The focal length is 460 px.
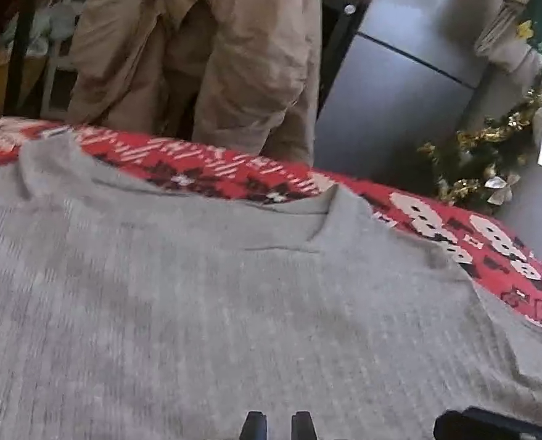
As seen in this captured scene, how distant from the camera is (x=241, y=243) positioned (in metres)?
0.283

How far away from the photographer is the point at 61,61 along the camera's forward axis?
4.756 ft

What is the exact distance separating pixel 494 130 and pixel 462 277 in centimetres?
111.5

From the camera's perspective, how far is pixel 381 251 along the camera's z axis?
0.353 meters

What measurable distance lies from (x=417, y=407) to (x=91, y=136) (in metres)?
0.329

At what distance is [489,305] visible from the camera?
1.146 feet

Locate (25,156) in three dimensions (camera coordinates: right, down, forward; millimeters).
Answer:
(-168, -51, 284)

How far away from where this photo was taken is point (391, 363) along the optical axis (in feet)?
0.779

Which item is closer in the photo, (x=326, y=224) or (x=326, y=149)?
(x=326, y=224)

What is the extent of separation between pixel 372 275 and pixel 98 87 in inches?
31.73

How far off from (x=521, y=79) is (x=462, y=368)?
130.9 cm

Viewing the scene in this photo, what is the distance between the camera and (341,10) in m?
1.283

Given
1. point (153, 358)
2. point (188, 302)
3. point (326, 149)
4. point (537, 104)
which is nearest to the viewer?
point (153, 358)

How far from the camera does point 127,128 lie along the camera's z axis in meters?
0.963

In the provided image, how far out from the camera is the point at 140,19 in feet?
2.754

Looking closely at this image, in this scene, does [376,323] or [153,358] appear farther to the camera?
[376,323]

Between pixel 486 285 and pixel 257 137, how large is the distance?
2.121 feet

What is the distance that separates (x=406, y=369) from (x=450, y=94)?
4.704 feet

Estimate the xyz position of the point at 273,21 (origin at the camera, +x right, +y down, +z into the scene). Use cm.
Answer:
(0.2, -36.9, 78.9)

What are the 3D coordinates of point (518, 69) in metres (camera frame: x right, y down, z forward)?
(0.749, -0.507, 1.235)

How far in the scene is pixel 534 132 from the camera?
3.807 feet

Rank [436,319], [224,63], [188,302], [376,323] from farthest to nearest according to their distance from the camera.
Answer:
[224,63] > [436,319] > [376,323] > [188,302]

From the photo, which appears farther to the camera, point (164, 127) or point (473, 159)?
point (473, 159)
